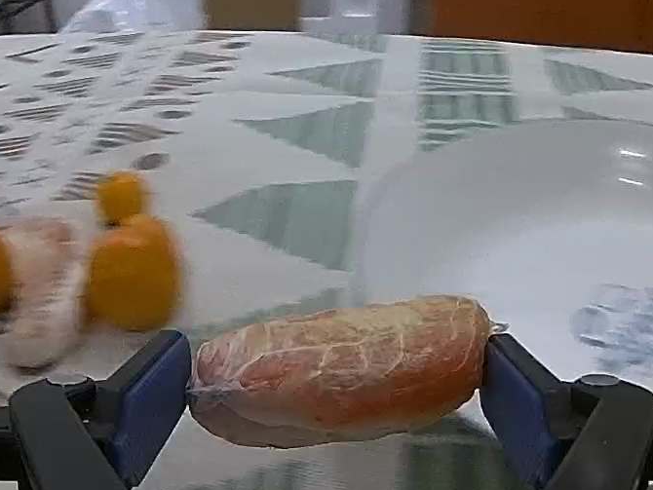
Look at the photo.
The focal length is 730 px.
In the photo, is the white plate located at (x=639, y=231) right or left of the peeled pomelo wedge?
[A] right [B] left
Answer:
A
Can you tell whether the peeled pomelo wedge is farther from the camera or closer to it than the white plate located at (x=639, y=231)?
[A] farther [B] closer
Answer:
B
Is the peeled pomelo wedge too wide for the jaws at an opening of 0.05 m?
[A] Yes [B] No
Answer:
B
